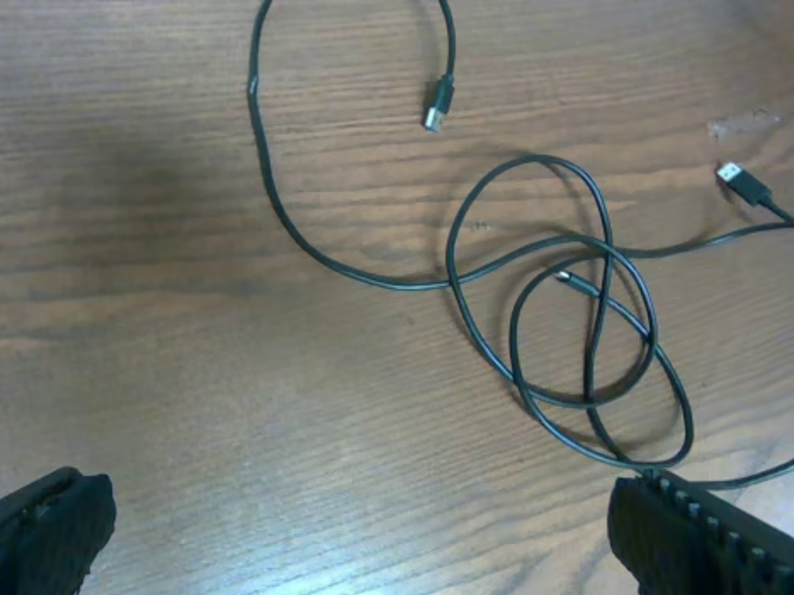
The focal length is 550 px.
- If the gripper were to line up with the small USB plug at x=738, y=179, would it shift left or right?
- Right, as far as I can tell.
